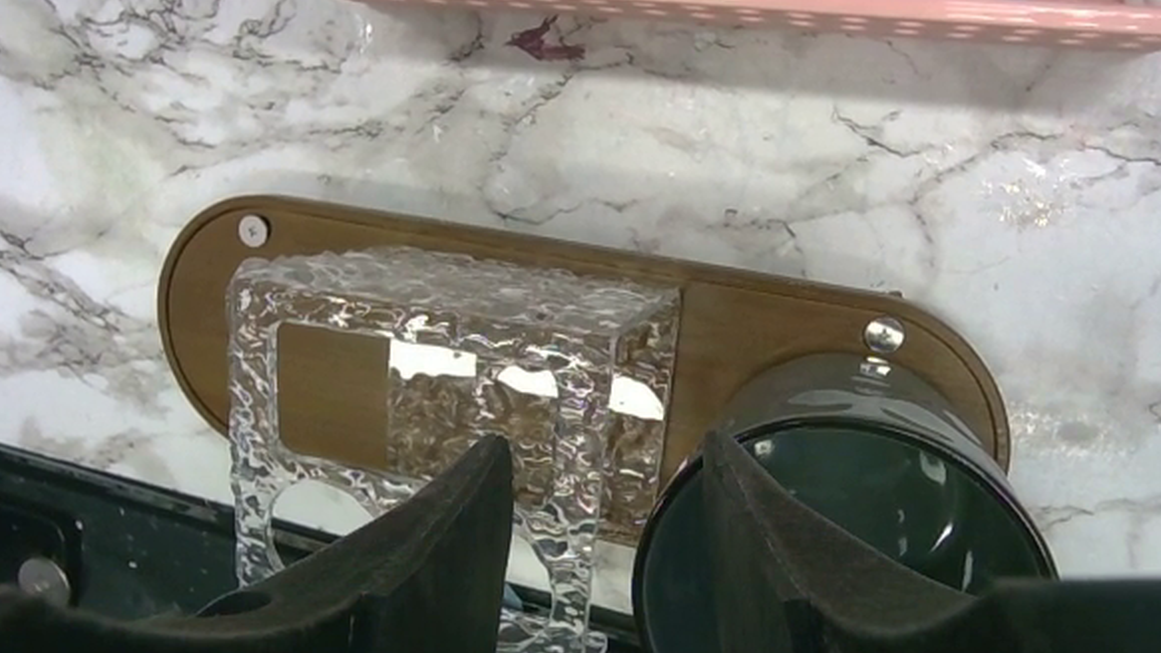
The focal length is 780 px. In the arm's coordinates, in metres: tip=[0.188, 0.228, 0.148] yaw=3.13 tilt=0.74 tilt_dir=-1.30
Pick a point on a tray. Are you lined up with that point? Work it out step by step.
Tray: pixel (771, 335)
Where the gripper would land if lowered vertically: (703, 355)
Error right in the picture ≈ 0.022 m
Error up in the picture ≈ 0.007 m
Picture right, in the arm's axes = (cos(yaw), sin(yaw)) = (cos(3.13), sin(3.13)) = (-1.000, 0.012)
Picture up, in the arm's axes = (-sin(yaw), cos(yaw)) = (-0.012, -1.000)
Move = error right · picture right + error up · picture up = 0.022 · (-1.000, 0.012) + 0.007 · (-0.012, -1.000) = (-0.022, -0.007) m
Goal = tip + move = (0.188, 0.228) + (-0.022, -0.007) = (0.166, 0.221) m
Length of the move = √((-0.022)² + (-0.007)²) = 0.023 m
Lined up (within 0.02 m)? 0.023 ≥ 0.02, so no
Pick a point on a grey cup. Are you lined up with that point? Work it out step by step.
Grey cup: pixel (881, 476)
Where the gripper would land if lowered vertically: (703, 355)
Error right in the picture ≈ 0.055 m
Error up in the picture ≈ -0.034 m
Picture right, in the arm's axes = (cos(yaw), sin(yaw)) = (cos(3.13), sin(3.13)) = (-1.000, 0.012)
Picture up, in the arm's axes = (-sin(yaw), cos(yaw)) = (-0.012, -1.000)
Move = error right · picture right + error up · picture up = 0.055 · (-1.000, 0.012) + (-0.034) · (-0.012, -1.000) = (-0.055, 0.035) m
Goal = tip + move = (0.188, 0.228) + (-0.055, 0.035) = (0.133, 0.263) m
Length of the move = √((-0.055)² + 0.035²) = 0.065 m
Lined up (within 0.02 m)? 0.065 ≥ 0.02, so no
